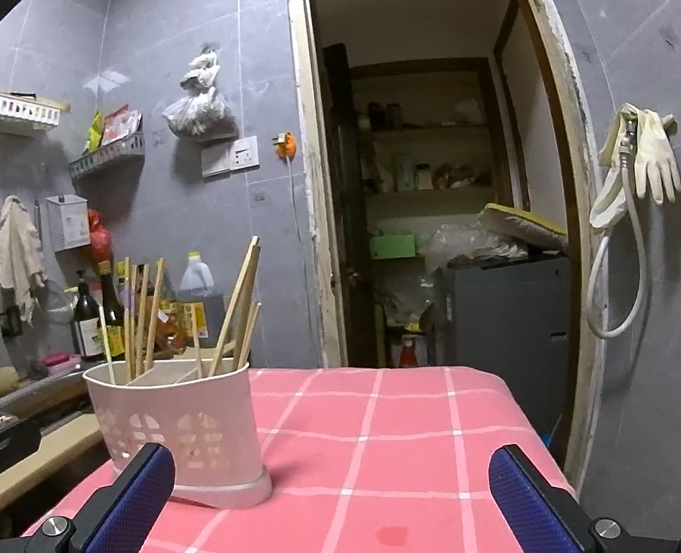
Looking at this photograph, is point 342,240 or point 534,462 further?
point 342,240

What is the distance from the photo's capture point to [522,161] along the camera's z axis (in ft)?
5.961

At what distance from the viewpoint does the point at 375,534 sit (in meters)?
0.240

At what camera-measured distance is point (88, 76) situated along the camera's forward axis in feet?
3.297

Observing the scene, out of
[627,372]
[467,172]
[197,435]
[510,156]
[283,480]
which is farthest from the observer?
[467,172]

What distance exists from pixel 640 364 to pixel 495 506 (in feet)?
2.630

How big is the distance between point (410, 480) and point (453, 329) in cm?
105.0

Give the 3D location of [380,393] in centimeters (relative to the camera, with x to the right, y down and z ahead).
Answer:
(5.6, 16.0, 50.6)

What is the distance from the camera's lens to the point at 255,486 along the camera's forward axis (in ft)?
0.972

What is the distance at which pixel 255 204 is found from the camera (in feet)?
3.209

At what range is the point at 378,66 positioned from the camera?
2077 mm

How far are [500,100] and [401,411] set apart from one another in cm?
206.9

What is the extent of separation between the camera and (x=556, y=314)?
1203mm

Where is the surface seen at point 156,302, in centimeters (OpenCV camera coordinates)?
(-19.8, 2.3, 37.5)

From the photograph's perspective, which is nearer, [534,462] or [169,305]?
[534,462]

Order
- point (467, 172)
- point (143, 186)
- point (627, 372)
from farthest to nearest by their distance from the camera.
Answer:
point (467, 172), point (143, 186), point (627, 372)

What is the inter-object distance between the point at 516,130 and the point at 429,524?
206.3cm

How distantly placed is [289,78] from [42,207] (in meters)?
0.797

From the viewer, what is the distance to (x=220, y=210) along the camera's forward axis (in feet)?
3.269

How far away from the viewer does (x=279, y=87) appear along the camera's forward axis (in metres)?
0.943

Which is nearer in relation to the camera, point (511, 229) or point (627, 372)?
point (627, 372)

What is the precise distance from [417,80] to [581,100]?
1510mm

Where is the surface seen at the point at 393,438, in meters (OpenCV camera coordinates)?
(0.060, 0.178, 0.392)
